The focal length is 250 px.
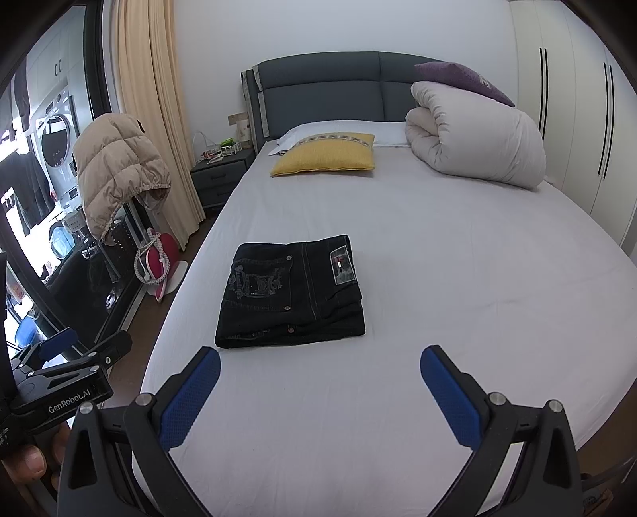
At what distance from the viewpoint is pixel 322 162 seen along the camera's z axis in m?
0.927

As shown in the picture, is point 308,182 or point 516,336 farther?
point 308,182

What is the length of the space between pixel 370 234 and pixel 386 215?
106 millimetres

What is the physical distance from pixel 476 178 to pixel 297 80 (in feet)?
4.944

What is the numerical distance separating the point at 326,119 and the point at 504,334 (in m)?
1.963

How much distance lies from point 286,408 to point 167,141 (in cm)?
199.0

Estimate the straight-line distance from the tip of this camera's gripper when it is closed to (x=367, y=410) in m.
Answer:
0.228

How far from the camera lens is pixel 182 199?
1735 mm

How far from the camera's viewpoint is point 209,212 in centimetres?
207.0

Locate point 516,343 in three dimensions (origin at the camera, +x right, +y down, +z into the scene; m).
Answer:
(0.347, 0.116, 0.312)

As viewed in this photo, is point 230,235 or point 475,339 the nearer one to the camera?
point 475,339

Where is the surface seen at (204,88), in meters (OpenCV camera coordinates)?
(-0.995, -1.640, 1.477)

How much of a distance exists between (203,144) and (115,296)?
154.1 cm

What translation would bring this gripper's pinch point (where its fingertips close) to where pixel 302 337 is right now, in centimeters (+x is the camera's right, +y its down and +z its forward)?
(-2.8, 6.2, 25.4)

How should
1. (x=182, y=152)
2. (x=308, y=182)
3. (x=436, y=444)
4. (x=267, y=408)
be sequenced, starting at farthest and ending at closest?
(x=182, y=152)
(x=308, y=182)
(x=267, y=408)
(x=436, y=444)

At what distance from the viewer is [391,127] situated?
141.2cm

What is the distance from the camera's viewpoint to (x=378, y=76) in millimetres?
1415

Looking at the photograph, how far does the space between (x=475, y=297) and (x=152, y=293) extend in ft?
6.186

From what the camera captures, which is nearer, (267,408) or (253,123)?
(267,408)

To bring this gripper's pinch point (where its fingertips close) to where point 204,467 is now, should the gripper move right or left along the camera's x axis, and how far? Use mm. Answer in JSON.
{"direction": "left", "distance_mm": 159}

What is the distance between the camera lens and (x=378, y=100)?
1569mm

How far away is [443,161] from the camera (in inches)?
33.69

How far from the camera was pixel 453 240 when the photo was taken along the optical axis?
0.548 metres

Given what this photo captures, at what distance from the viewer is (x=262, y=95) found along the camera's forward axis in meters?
1.505

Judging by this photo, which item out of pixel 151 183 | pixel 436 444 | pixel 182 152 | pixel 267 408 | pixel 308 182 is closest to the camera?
pixel 436 444

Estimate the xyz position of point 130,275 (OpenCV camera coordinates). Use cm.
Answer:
(-144.5, -0.8, 146.1)

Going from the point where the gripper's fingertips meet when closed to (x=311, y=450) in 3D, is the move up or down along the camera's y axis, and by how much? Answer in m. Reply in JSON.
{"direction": "down", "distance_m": 0.188}
